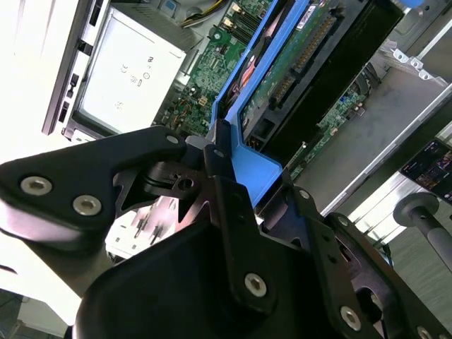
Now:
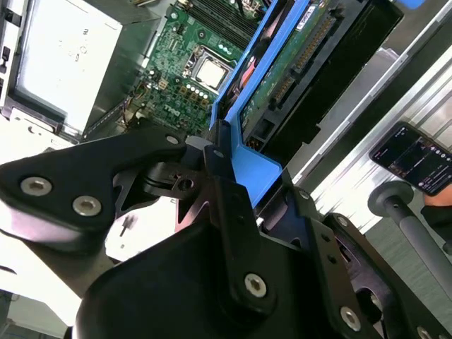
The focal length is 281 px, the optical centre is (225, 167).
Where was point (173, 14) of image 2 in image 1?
[216, 35]
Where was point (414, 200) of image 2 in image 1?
[440, 211]
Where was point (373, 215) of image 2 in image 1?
[398, 224]
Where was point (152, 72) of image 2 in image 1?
[193, 89]
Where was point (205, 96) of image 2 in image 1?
hidden
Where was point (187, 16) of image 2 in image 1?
[230, 37]
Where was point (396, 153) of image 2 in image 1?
[424, 166]
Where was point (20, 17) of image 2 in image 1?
[92, 47]
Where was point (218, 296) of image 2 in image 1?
on the gripper
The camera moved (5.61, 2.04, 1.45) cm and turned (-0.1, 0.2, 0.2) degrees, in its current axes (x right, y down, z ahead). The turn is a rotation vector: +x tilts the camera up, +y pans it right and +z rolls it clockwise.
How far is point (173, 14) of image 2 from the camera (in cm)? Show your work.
Same point in image 1: (216, 35)
Lens distortion: small
Without the rotation = (216, 35) rotated by (0.1, -0.2, -0.2) degrees = (215, 34)
Parallax in x = 215 − 173 = 42 px
Pixels from centre = 215 − 225 = -10 px
Depth = (focal length × move right − pixels from centre × move ahead) ÷ parallax = (281 × 5.61 − (-10) × 1.45) ÷ 42 = (1576.41 − (-14.5)) ÷ 42 = 1590.91 ÷ 42 = 37.9 cm
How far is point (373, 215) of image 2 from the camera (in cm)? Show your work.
Same point in image 1: (398, 224)
Lens distortion: small
Without the rotation = (398, 224) rotated by (0.1, -0.2, -0.2) degrees = (397, 223)
Parallax in x = 397 − 373 = 24 px
Pixels from centre = 397 − 225 = 172 px
Depth = (focal length × move right − pixels from centre × move ahead) ÷ parallax = (281 × 5.61 − 172 × 1.45) ÷ 24 = (1576.41 − 249.4) ÷ 24 = 1327.01 ÷ 24 = 55.3 cm
